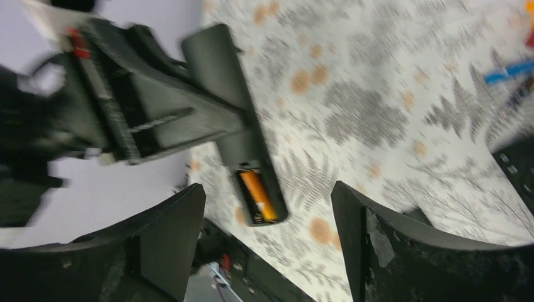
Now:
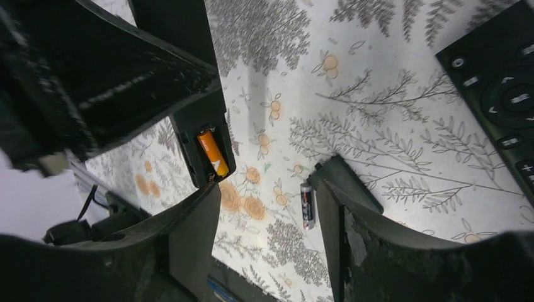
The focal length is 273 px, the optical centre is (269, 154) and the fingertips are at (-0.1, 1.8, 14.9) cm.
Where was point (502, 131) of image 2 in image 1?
out of view
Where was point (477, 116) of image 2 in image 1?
[518, 191]
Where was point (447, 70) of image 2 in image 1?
[498, 162]
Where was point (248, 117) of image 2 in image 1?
[352, 175]
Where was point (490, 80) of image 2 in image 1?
[525, 171]
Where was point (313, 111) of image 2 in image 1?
[403, 176]
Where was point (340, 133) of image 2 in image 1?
[422, 192]
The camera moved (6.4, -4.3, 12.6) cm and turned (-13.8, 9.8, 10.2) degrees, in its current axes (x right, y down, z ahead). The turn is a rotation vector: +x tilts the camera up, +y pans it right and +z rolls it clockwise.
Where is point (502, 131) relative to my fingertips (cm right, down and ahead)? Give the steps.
Match in image 1: out of view, so can't triangulate
Depth ≈ 13.6 cm
Right of the camera ≈ 11.8 cm
Down from the camera ≈ -1.1 cm
From the fingertips = (right, down, depth) − fingertips = (11.8, -1.1, 13.6) − (-0.1, 1.8, 14.9) = (11.9, -2.9, -1.3) cm
Is that point where the fingertips would close? no
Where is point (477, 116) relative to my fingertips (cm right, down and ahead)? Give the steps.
Match in image 1: (518, 191)
Lens distortion: small, but the shift is too small to rely on once the turn is undone
Depth ≈ 14.3 cm
Right of the camera = (x − centre x) × depth ÷ focal length = (477 − 269) × 14.3 ÷ 273 = 10.9 cm
Down from the camera = (y − centre y) × depth ÷ focal length = (116 − 154) × 14.3 ÷ 273 = -2.0 cm
From the fingertips = (right, down, depth) − fingertips = (10.9, -2.0, 14.3) − (-0.1, 1.8, 14.9) = (11.0, -3.8, -0.6) cm
Is that point where the fingertips would close? no
